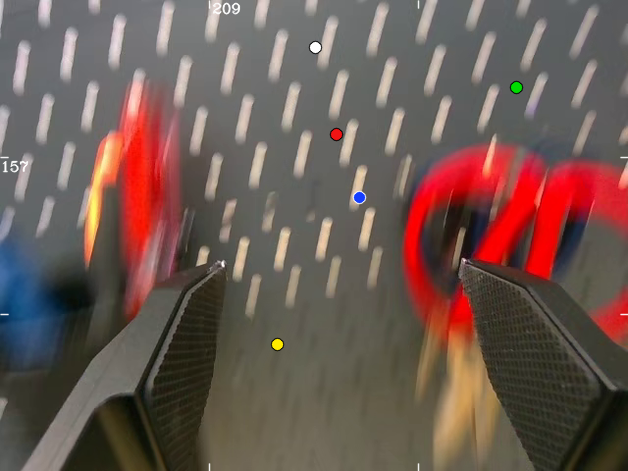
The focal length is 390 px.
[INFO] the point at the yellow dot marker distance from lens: 227 millimeters
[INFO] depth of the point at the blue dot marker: 188 millimeters
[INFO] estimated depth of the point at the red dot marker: 179 millimeters
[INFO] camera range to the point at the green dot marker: 170 millimeters
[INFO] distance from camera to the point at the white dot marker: 168 millimeters
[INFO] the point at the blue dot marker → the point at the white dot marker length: 70 millimeters
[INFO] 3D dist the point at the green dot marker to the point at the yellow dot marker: 180 millimeters
